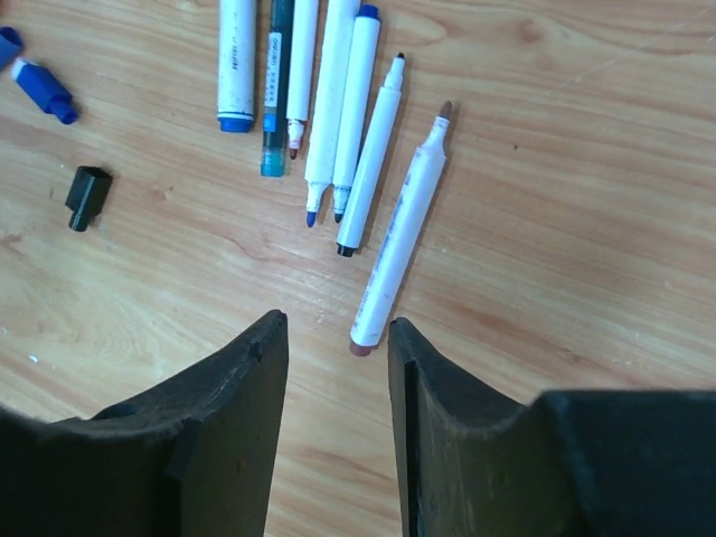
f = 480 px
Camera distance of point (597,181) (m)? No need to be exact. 0.18 m
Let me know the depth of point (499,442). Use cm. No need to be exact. 4 cm
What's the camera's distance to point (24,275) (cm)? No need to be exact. 28 cm
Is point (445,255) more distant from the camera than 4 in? yes
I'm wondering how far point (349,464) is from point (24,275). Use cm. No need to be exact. 22 cm
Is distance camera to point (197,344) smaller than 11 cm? no
